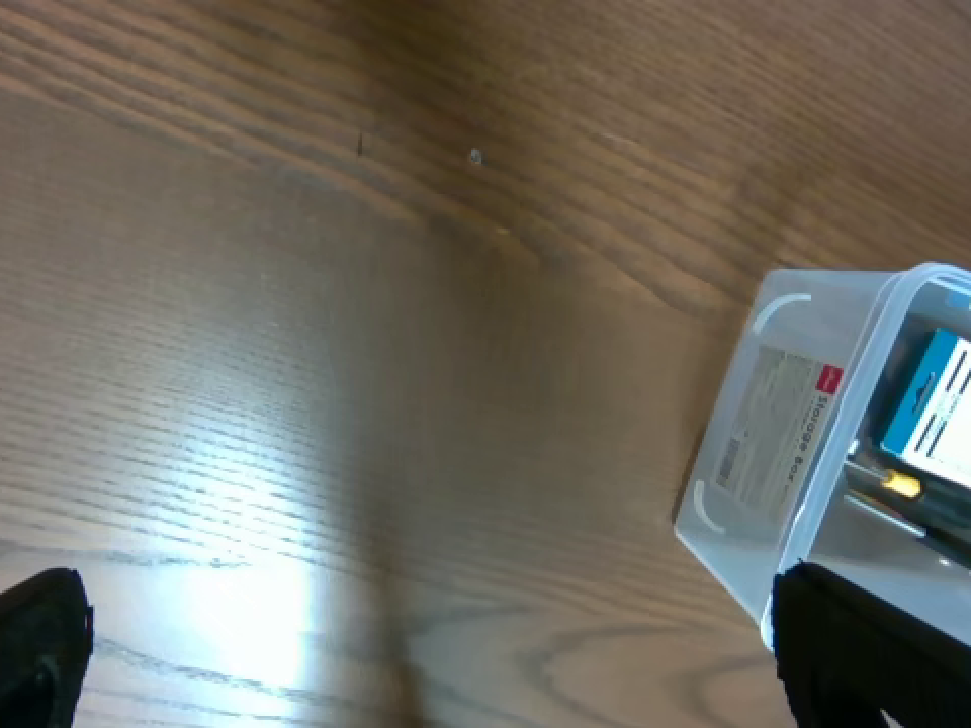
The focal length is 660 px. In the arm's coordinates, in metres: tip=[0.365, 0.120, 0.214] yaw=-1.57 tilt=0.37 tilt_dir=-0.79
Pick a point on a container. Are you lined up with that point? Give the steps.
Container: pixel (840, 324)
Spot straight below the gripper: (330, 343)
Offset right in the picture ≈ 0.221 m
Offset up in the picture ≈ 0.013 m
Picture right, in the arm's axes = (cos(yaw), sin(yaw)) = (cos(-1.57), sin(-1.57)) = (0.001, -1.000)
Picture up, in the arm's axes = (-sin(yaw), cos(yaw)) = (1.000, 0.001)
Move = offset right × picture right + offset up × picture up = 0.221 × (0.001, -1.000) + 0.013 × (1.000, 0.001) = (0.013, -0.221) m
Target = tip + move = (0.365, 0.120) + (0.013, -0.221) = (0.378, -0.101) m
Distance to move = √(0.013² + (-0.221)²) = 0.221 m
Lined up (within 0.02 m)? 0.221 ≥ 0.02, so no
